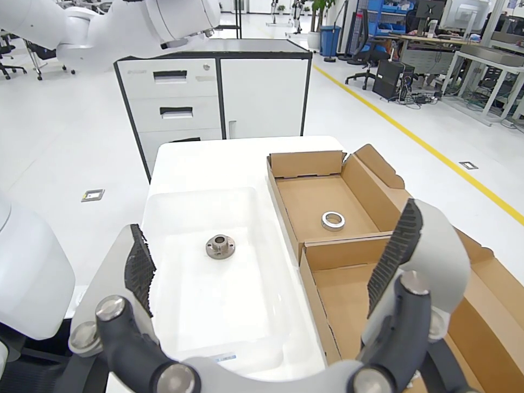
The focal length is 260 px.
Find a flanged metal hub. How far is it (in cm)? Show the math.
Location: (221, 247)
Edge pixels: (206, 247), (235, 247)
Apparent size = 235 − 206 = 29 px
True size ≈ 5.5 cm
Depth = focal length × true size ÷ apparent size = 260 × 5.5 ÷ 29 = 49.3 cm
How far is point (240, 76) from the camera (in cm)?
104.3
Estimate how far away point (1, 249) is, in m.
0.334
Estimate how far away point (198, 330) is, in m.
0.388
